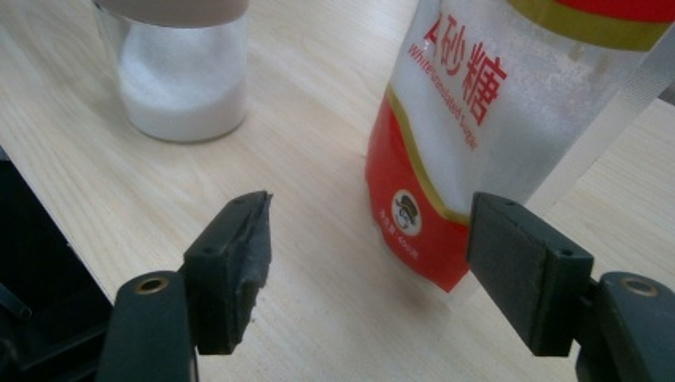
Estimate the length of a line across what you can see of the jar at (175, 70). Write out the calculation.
Actual size ≈ 7.1 cm
Opposite edges: (117, 70), (245, 70)
Size in the image = 245 − 117 = 128 px
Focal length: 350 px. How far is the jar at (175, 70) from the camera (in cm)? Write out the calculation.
Depth = focal length × actual size ÷ size in the image = 350 × 7.1 ÷ 128 = 19.4 cm
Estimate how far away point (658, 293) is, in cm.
6.2
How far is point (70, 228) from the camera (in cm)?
16.8
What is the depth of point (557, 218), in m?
0.24
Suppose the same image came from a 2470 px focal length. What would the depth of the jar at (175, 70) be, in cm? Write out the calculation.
Depth = focal length × actual size ÷ size in the image = 2470 × 7.1 ÷ 128 = 137.0 cm
